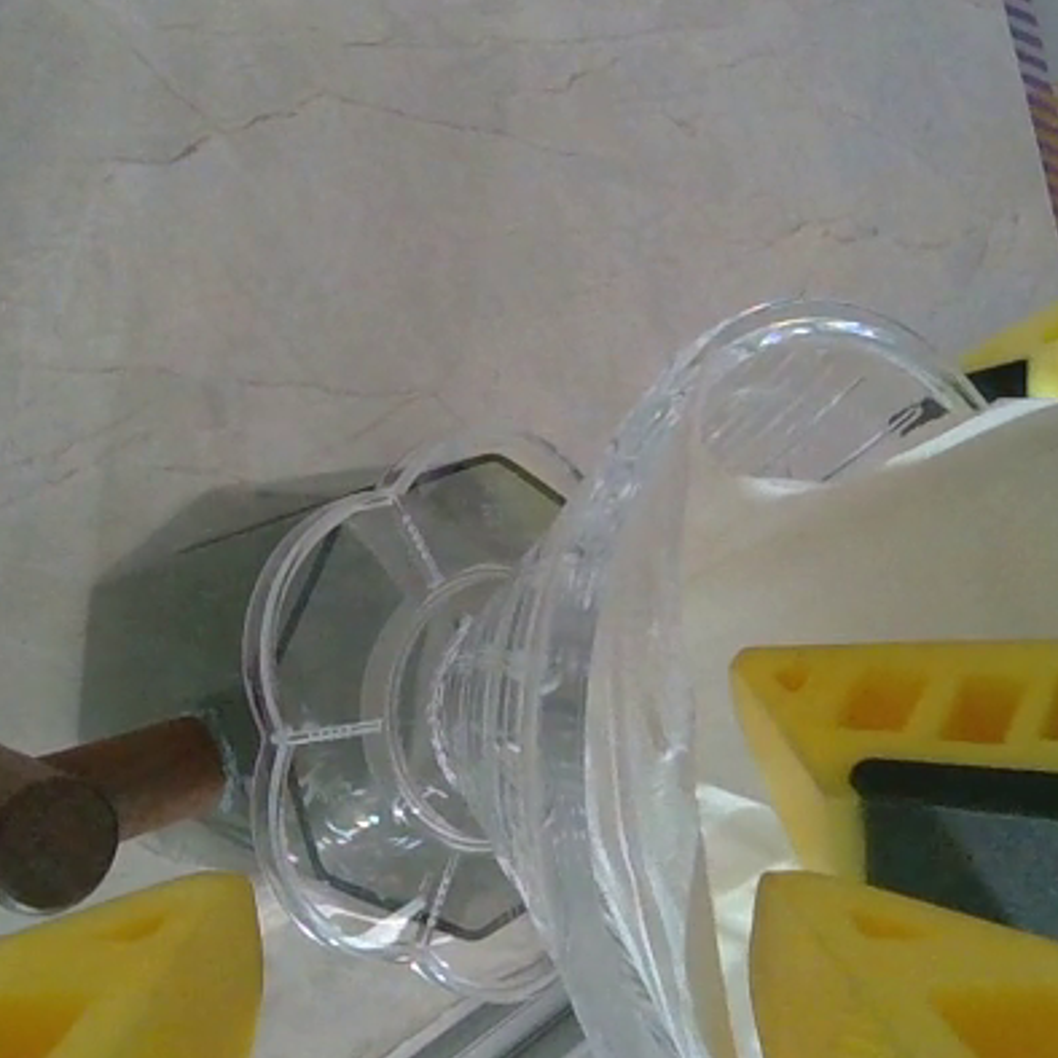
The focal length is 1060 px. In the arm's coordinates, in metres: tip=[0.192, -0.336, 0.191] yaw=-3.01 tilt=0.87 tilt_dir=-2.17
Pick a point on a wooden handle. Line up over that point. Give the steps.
Wooden handle: at (33, 828)
Spot straight below the gripper: (154, 830)
Error right in the picture ≈ -0.020 m
Error up in the picture ≈ 0.004 m
Picture right, in the arm's axes = (cos(yaw), sin(yaw)) = (cos(-3.01), sin(-3.01)) = (-0.991, -0.131)
Picture up, in the arm's axes = (-sin(yaw), cos(yaw)) = (0.131, -0.991)
Move = error right × picture right + error up × picture up = -0.020 × (-0.991, -0.131) + 0.004 × (0.131, -0.991) = (0.020, -0.001) m
New position = tip + move = (0.192, -0.336) + (0.020, -0.001) = (0.212, -0.337) m
Distance to move = √(0.020² + (-0.001)²) = 0.02002 m
Lined up already (within 0.02 m)? 0.02002 ≥ 0.02, so no
